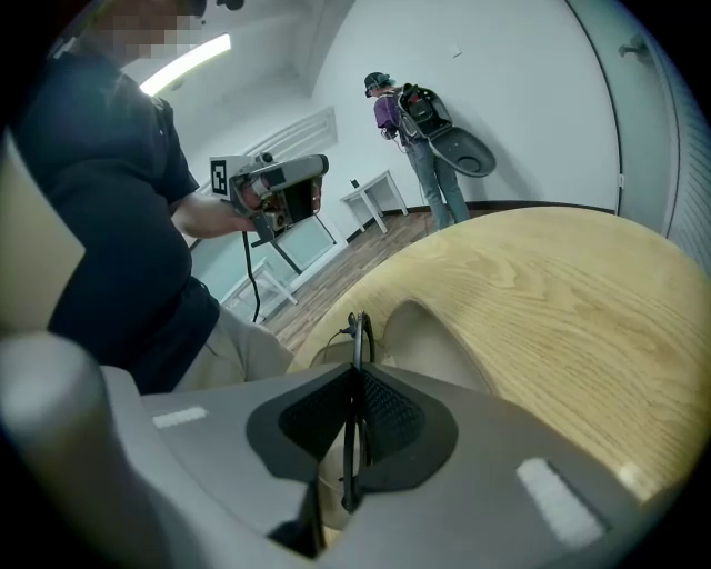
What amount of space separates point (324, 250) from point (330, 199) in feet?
3.048

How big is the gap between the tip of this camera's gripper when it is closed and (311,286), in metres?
2.515

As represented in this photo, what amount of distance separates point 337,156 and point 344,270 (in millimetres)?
2055

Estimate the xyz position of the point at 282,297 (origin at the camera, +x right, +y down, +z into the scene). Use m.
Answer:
(-1.306, 0.267, 2.758)

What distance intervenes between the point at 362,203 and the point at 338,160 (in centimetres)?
88.7

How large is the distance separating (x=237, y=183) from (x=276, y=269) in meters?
2.945

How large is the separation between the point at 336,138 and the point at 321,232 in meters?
1.684

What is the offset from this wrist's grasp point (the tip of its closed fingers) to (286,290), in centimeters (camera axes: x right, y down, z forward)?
(-108.9, 8.0, 233.0)

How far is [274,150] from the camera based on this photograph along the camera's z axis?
1.971 meters

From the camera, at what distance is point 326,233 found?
2993 mm

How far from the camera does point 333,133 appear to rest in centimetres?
227.9

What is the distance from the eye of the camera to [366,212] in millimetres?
3026

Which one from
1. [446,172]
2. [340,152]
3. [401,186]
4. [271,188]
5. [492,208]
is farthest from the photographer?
[340,152]

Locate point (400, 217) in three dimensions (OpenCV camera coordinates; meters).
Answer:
(0.677, -1.037, 2.560)

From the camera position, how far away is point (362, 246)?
8.304 feet

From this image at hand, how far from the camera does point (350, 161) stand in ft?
8.422

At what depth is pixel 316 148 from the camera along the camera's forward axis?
2.343 meters

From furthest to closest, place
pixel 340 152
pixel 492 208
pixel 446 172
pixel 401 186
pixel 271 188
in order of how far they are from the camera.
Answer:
1. pixel 340 152
2. pixel 401 186
3. pixel 492 208
4. pixel 446 172
5. pixel 271 188

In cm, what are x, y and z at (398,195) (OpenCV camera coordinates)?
(58.9, -128.0, 228.7)

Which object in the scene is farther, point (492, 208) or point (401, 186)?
point (401, 186)

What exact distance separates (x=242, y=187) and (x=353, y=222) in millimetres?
2971

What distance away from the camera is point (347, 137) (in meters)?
2.139

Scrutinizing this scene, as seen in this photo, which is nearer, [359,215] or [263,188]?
[263,188]

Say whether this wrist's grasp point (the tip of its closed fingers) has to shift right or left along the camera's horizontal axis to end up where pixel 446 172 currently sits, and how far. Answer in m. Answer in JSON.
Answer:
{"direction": "right", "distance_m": 0.678}

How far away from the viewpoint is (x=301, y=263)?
301.5cm

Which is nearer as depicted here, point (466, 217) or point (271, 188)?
point (271, 188)
